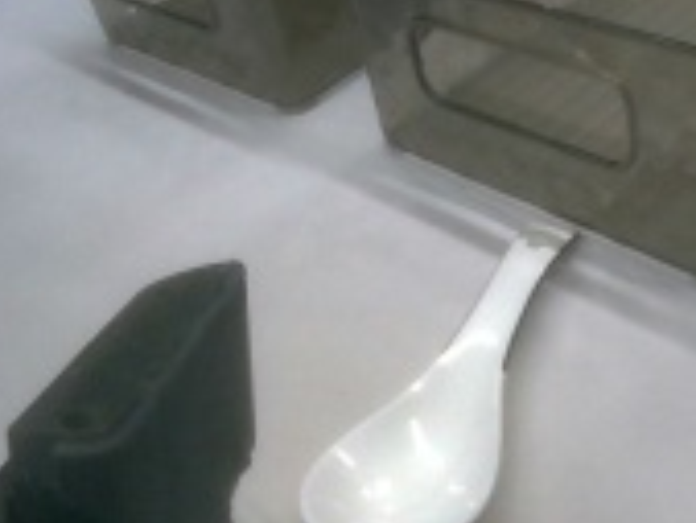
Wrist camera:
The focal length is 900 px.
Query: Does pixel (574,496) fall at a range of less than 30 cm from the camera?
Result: yes
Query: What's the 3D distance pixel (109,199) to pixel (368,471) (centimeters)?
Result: around 18.3 cm
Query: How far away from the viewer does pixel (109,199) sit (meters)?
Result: around 0.356 m
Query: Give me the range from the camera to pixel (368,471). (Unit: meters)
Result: around 0.220 m
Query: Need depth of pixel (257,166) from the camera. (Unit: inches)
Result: around 13.8 in
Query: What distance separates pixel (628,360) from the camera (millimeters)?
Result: around 239 mm
